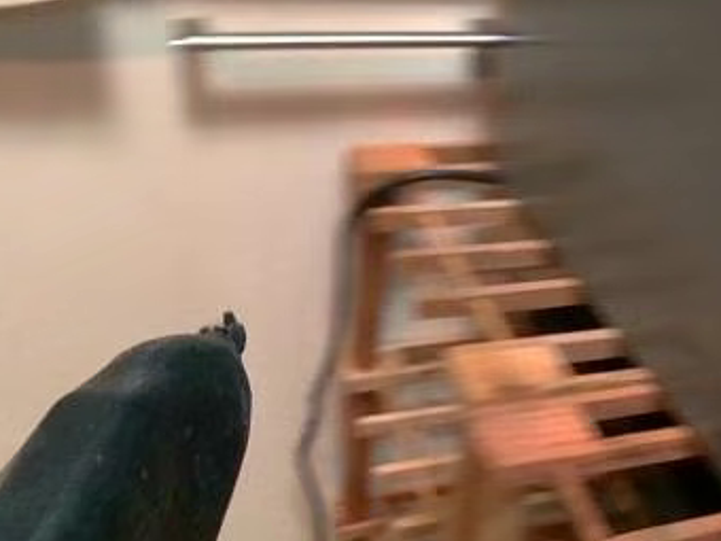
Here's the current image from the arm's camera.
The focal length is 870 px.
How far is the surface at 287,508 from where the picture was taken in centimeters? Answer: Relative to the camera, the surface at 287,508 sits at a depth of 78.1 cm.
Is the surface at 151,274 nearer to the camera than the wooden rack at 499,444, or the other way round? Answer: Checking the wooden rack at 499,444 against the surface at 151,274, the one with less depth is the wooden rack at 499,444.
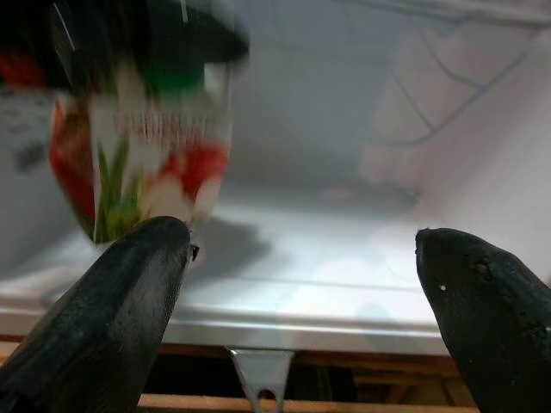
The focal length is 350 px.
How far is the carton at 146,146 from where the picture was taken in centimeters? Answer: Relative to the camera, the carton at 146,146 sits at a depth of 14.9 cm.
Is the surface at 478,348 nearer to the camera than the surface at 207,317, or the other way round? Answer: Checking the surface at 207,317 against the surface at 478,348, the one with less depth is the surface at 478,348.
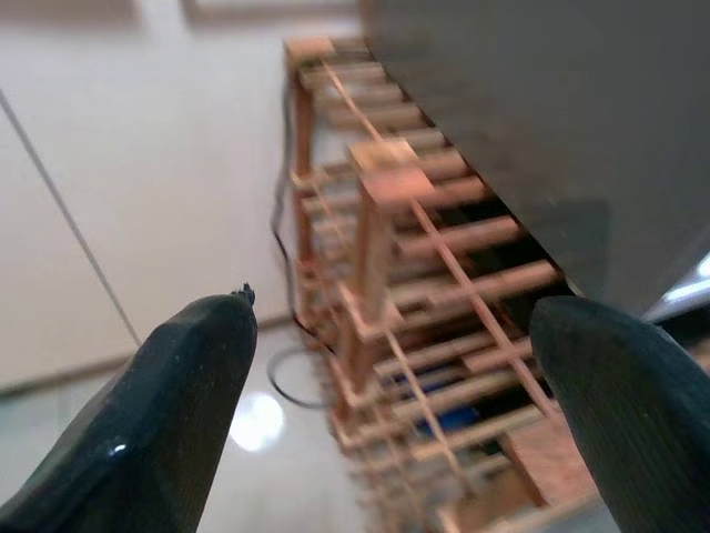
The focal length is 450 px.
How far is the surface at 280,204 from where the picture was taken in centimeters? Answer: Relative to the camera, the surface at 280,204 sits at a depth of 65.9 cm.
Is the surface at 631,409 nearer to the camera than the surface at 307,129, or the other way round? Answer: Checking the surface at 307,129 against the surface at 631,409, the one with less depth is the surface at 631,409.
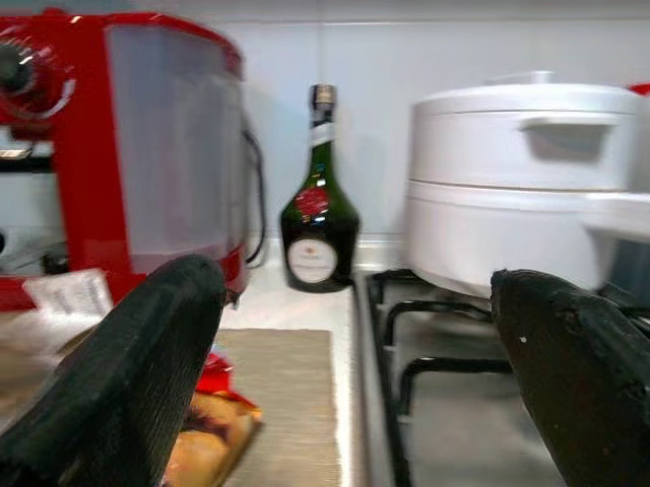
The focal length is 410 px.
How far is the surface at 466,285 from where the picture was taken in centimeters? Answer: Relative to the camera, the surface at 466,285 sits at a depth of 34.8 cm.
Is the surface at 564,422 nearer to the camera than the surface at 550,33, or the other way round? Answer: Checking the surface at 550,33 against the surface at 564,422, the one with less depth is the surface at 564,422.
